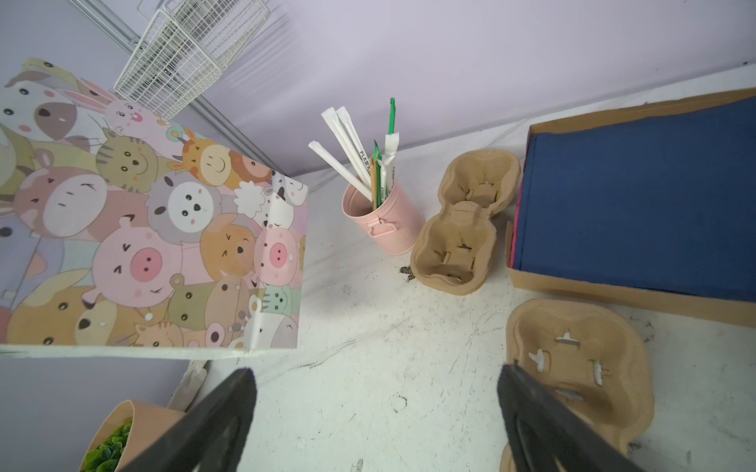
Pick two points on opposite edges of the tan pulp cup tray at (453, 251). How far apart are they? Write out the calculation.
Real span ≈ 21.0 cm
Edge pixels: (440, 289), (488, 150)
Span in the image = √((488 - 440)² + (289 - 150)²) = 147 px
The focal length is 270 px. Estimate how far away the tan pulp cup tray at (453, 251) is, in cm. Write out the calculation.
Distance = focal length × real span / span in the image = 270 × 21.0 / 147 = 38.6 cm
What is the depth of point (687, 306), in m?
0.233
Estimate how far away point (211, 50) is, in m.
0.546
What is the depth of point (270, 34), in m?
0.494
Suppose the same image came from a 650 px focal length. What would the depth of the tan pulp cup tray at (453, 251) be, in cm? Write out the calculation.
Distance = focal length × real span / span in the image = 650 × 21.0 / 147 = 92.9 cm
